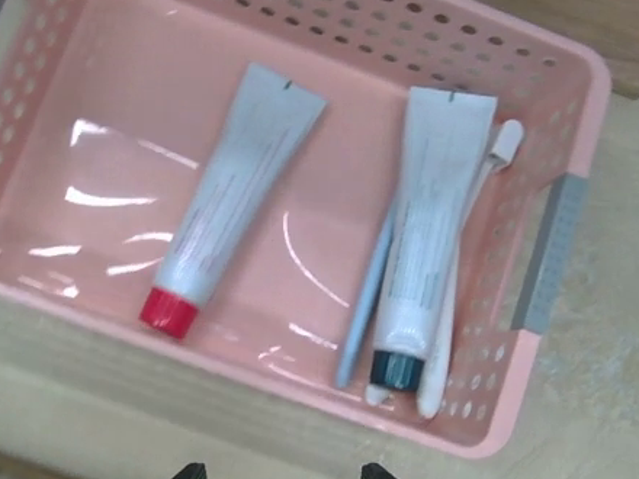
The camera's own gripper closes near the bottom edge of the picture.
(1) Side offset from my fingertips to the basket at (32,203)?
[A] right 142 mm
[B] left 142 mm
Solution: B
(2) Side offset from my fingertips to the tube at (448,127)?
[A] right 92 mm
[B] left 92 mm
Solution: A
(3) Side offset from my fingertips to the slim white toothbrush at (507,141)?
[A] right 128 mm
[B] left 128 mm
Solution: A
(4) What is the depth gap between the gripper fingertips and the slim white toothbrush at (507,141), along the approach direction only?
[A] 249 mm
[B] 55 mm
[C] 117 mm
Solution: A
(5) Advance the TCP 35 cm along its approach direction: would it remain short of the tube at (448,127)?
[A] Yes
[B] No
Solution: B
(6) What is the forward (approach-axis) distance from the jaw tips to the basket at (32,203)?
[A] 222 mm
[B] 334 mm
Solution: A
